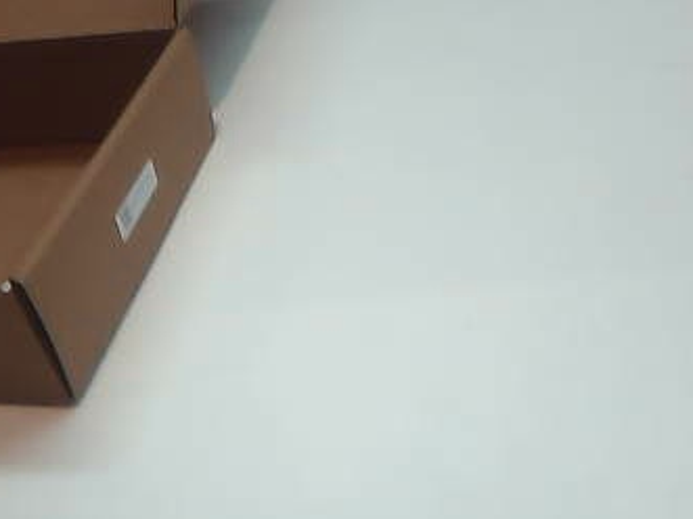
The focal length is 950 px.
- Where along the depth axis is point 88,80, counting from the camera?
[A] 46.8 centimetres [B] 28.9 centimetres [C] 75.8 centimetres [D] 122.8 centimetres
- [A] 46.8 centimetres
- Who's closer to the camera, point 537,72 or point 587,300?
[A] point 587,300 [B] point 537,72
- [A] point 587,300
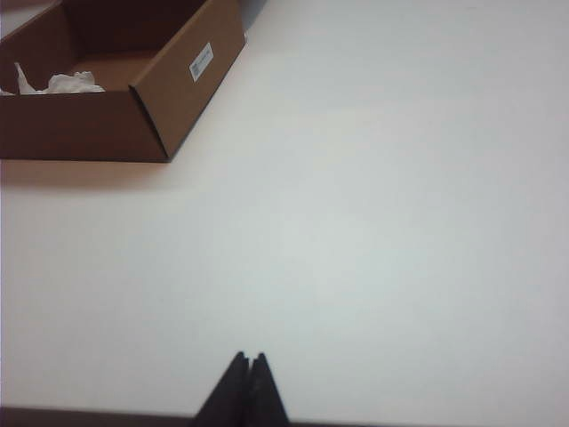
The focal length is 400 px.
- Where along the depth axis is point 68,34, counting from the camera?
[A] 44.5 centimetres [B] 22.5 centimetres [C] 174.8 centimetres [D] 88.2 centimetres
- [A] 44.5 centimetres
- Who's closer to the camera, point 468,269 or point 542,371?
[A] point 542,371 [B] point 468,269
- [A] point 542,371
